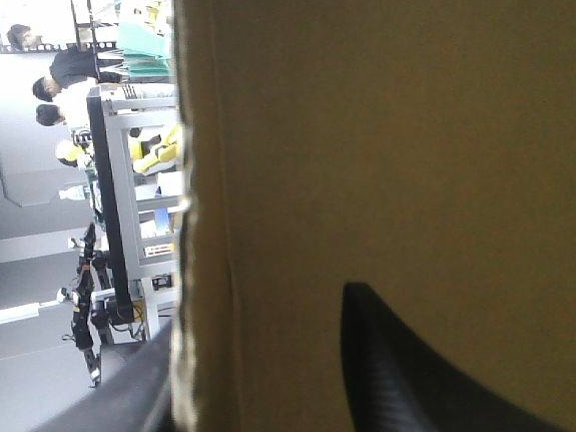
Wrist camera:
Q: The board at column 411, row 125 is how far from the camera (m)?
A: Around 0.157 m.
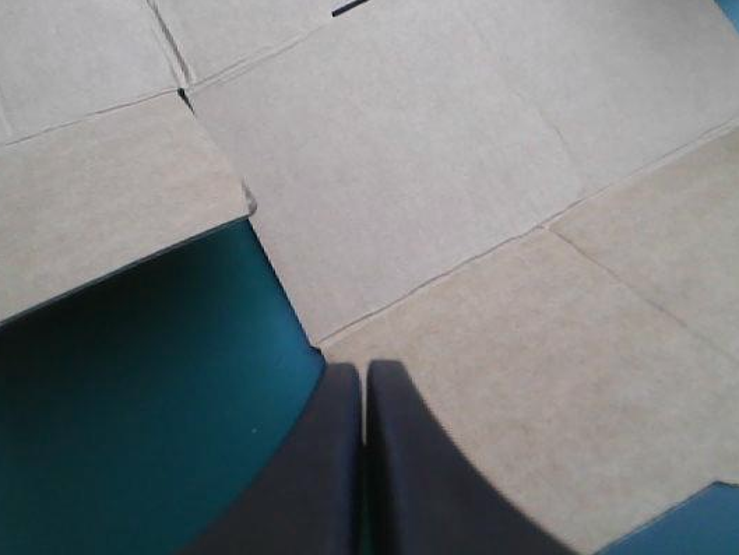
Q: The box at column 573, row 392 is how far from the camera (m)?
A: Around 0.210 m.
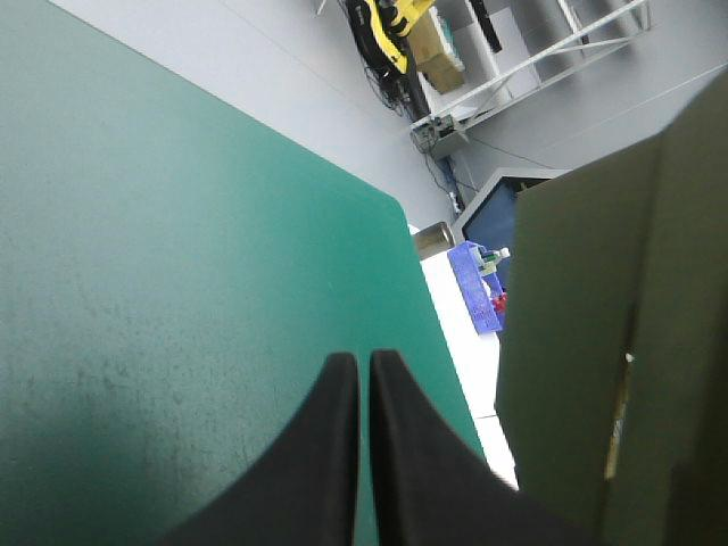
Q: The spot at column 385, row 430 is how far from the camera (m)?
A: Around 0.088 m.
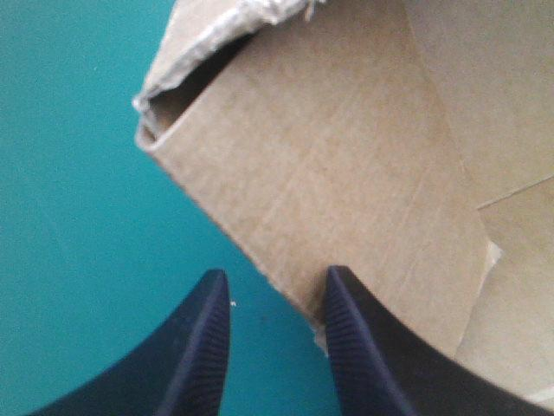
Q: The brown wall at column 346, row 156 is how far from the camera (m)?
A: Around 0.143 m.
